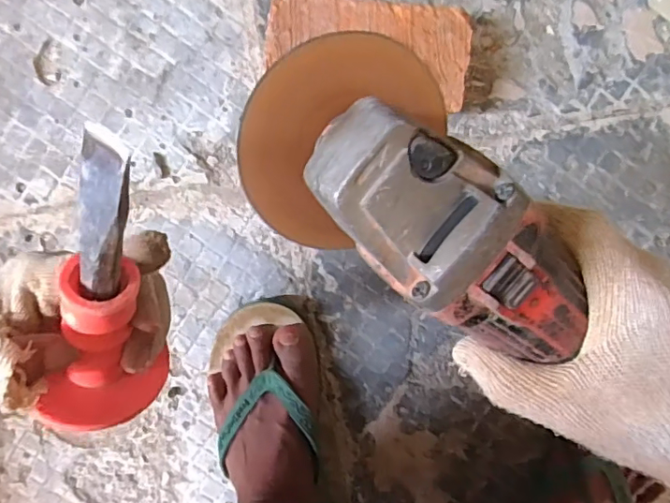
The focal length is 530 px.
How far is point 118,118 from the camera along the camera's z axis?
1.734 ft

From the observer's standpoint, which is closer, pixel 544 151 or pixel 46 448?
pixel 544 151

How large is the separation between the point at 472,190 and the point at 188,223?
39.6cm

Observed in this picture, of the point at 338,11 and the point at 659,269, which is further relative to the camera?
the point at 338,11

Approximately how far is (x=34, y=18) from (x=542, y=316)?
0.545 meters

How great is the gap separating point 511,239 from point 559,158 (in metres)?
0.348

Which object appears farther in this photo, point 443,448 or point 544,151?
point 443,448

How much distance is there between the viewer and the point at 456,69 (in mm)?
447

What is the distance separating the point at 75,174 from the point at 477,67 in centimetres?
40.9

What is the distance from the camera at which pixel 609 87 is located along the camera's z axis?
478mm

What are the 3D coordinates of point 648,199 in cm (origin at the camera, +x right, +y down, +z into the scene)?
(31.2, -5.2, 49.4)

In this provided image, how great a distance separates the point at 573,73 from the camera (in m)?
0.480

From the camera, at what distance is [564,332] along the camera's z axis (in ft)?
0.765

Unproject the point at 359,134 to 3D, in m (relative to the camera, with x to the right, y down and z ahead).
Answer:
(0.010, -0.043, 0.190)

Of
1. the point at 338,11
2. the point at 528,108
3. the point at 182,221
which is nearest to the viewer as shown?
the point at 338,11

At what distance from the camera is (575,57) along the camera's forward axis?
480 millimetres

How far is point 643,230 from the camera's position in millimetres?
496

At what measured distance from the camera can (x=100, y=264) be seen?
0.239 m

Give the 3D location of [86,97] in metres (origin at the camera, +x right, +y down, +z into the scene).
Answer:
(-0.236, -0.148, 0.529)

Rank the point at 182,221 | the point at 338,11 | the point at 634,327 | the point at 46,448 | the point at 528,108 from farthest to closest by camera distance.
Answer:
the point at 46,448 > the point at 182,221 > the point at 528,108 > the point at 338,11 > the point at 634,327

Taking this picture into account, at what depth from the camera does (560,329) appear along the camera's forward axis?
0.231 metres

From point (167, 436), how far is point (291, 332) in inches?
7.33

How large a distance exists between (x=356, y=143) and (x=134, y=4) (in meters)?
0.427
